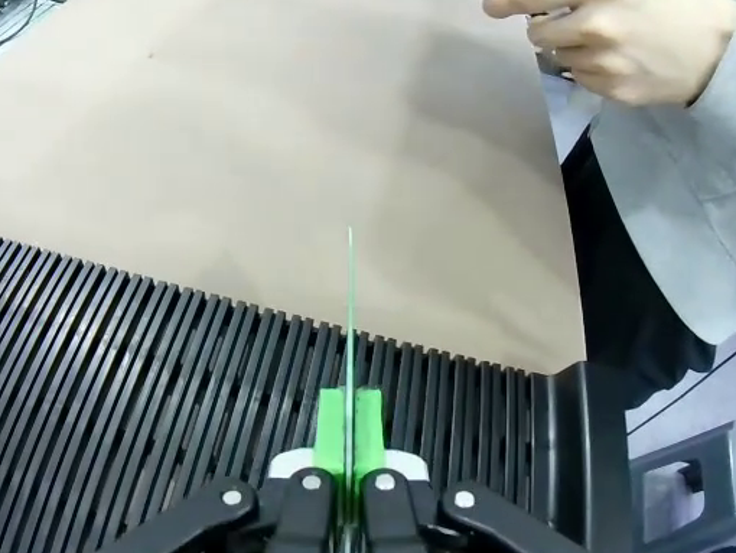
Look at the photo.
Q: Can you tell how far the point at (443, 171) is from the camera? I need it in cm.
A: ~42.1 centimetres
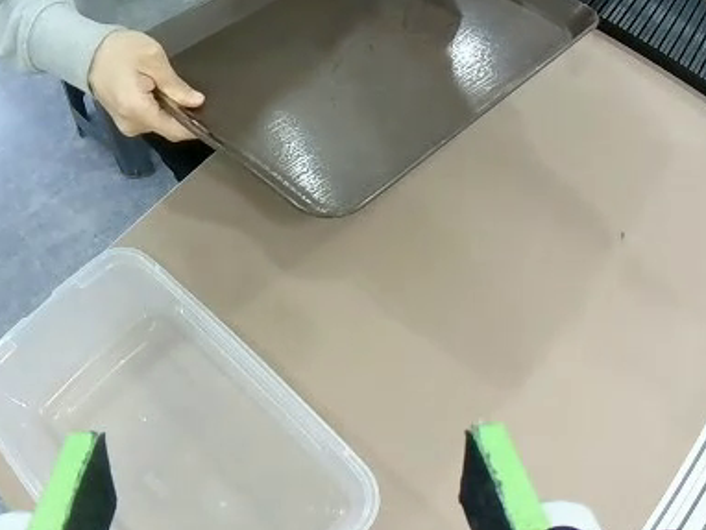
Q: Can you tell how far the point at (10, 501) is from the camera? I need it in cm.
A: ~55.3 centimetres
